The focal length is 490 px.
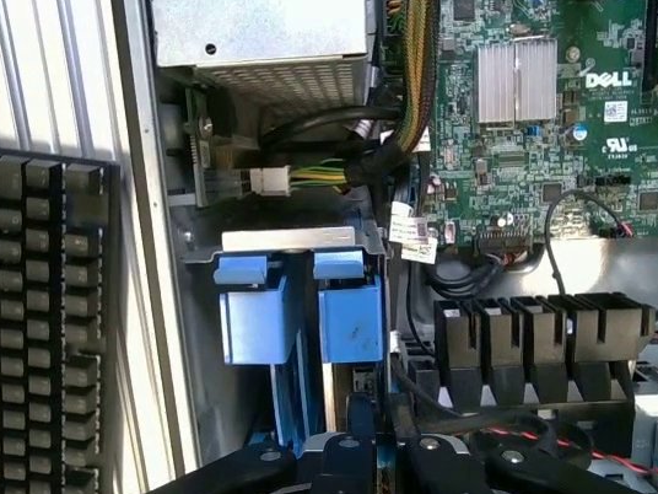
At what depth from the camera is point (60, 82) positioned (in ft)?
1.047

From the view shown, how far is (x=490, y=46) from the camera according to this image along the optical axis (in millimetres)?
272

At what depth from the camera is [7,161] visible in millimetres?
294

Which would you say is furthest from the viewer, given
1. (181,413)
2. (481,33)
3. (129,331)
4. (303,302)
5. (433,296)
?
(129,331)

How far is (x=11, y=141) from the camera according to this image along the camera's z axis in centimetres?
32.7

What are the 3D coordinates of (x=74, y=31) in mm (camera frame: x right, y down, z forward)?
(-163, -138, 313)

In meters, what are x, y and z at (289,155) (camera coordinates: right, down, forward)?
(-0.021, -0.049, 0.261)

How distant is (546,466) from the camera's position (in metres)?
0.092

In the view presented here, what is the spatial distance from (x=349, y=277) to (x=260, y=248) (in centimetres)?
3.1

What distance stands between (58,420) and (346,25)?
32.1 centimetres

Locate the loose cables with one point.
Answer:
(318, 118)

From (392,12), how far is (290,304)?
0.547ft

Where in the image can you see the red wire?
[623, 461]

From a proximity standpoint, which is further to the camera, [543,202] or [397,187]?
[543,202]

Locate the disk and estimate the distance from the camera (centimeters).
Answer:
(351,326), 16.6 centimeters

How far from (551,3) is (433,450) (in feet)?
0.884

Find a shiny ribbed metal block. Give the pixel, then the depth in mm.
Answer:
[514, 81], 272 mm

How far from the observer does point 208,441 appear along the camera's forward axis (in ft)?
0.636

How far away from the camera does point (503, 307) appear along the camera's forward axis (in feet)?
0.788

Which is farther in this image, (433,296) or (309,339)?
(433,296)

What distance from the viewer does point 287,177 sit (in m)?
0.215

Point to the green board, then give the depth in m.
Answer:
[564,107], 0.281 m
